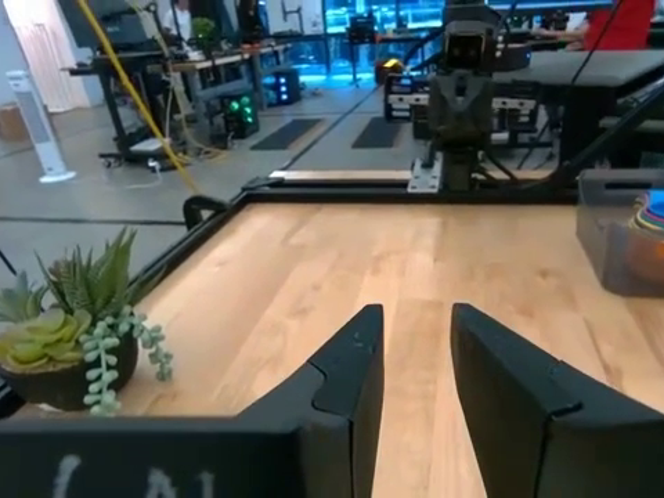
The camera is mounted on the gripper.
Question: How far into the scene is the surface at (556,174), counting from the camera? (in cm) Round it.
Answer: 67cm

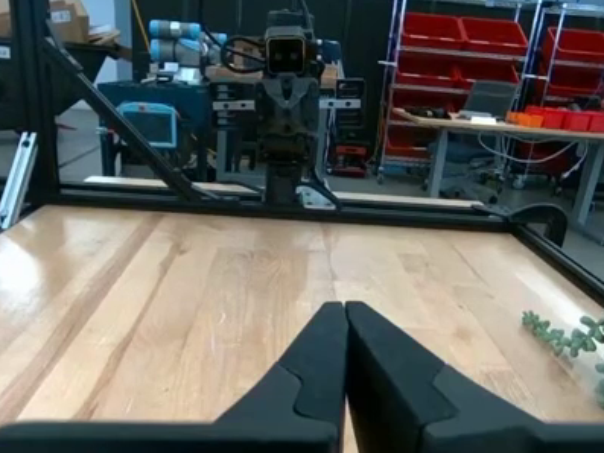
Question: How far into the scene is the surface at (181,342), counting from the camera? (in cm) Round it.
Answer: 41cm

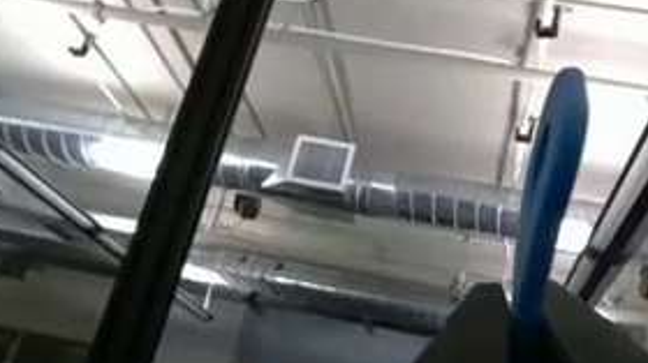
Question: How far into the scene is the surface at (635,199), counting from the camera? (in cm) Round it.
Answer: 272cm

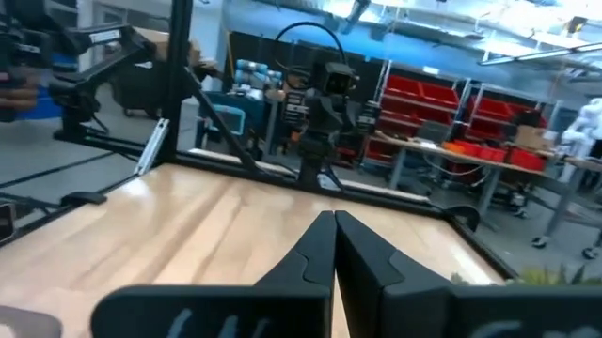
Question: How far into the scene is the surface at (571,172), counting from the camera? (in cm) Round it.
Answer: 291cm

